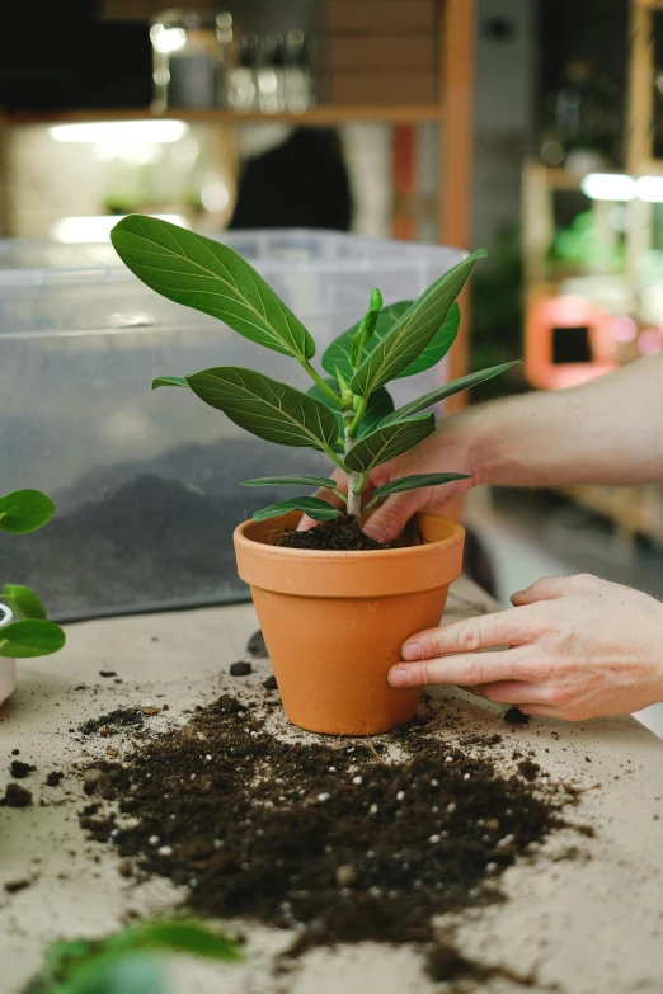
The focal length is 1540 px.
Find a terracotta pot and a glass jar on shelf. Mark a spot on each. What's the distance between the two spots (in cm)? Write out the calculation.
Terracotta pot: pixel (346, 618), depth ~ 91.0 cm
Glass jar on shelf: pixel (183, 60), depth ~ 254.9 cm
Difference across the image ~ 83.7 cm
Depth difference = 254.9 - 91.0 = 163.9 cm
Distance = sqrt(difference across the image**2 + depth difference**2) = sqrt(83.7**2 + 163.9**2) = 184.0 cm
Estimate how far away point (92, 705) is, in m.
0.985
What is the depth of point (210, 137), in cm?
281.5
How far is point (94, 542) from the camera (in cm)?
113.2
